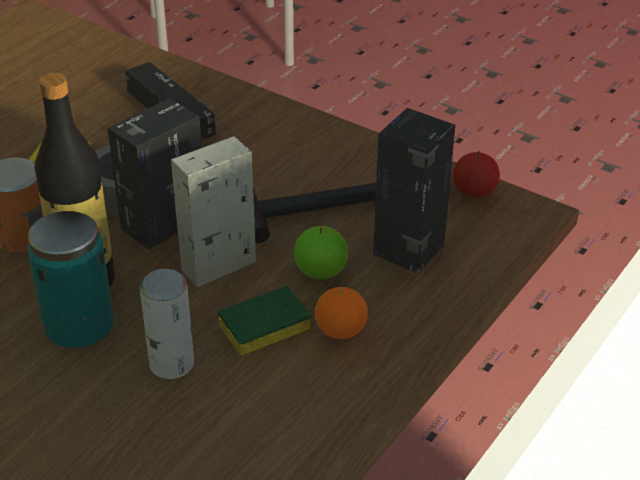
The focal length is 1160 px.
[INFO] farther item, the box located at (163, 87) vs the sponge located at (264, 320): The box.
[INFO] lens-to-surface at (128, 338) distance: 143 centimetres.
[INFO] camera range to the jar located at (70, 278): 134 centimetres.
[INFO] d(the jar located at (70, 278), the box located at (163, 87)): 54 centimetres.
[INFO] less depth (the surface at (445, 453) vs the surface at (40, 300)): The surface at (40, 300).
